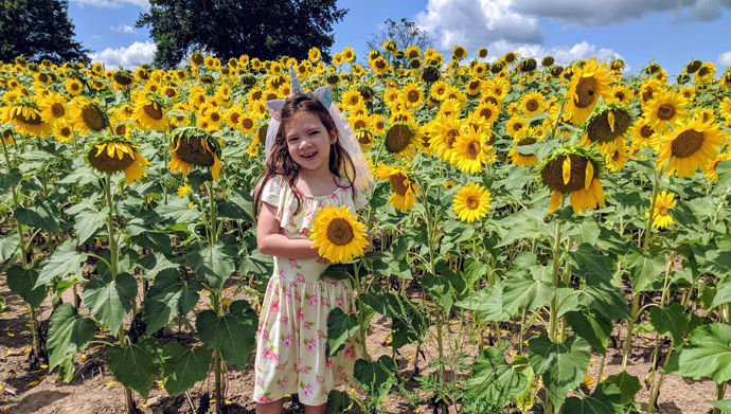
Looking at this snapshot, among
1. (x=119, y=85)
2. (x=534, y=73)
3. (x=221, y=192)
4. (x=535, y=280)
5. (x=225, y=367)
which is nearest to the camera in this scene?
(x=535, y=280)

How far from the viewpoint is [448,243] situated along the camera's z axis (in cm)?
253

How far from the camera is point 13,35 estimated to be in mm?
25859

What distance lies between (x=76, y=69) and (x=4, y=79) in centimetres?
229

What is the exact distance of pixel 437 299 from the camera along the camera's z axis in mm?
2164

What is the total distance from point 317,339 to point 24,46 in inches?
1243

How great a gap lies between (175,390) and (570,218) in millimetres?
1885

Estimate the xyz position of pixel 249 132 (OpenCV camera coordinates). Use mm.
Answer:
(-1092, -698, 4504)

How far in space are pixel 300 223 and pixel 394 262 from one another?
0.47m

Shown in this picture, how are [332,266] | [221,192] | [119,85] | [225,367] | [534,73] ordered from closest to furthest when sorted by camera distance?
[332,266]
[225,367]
[221,192]
[119,85]
[534,73]

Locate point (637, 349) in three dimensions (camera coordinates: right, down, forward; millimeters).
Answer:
(1845, 971, 3248)

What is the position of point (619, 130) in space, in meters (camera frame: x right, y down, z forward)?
(0.92, -0.28, 1.73)

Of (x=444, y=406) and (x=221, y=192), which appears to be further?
(x=221, y=192)

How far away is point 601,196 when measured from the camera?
1564 mm

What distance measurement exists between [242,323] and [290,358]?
28cm

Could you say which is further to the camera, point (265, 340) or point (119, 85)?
point (119, 85)

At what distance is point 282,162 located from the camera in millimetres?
2301

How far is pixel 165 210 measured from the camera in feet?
7.21

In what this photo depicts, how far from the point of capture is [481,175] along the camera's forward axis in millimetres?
3123

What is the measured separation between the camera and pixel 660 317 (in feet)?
6.56

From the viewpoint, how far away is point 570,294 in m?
1.75

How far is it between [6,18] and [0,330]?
29762mm
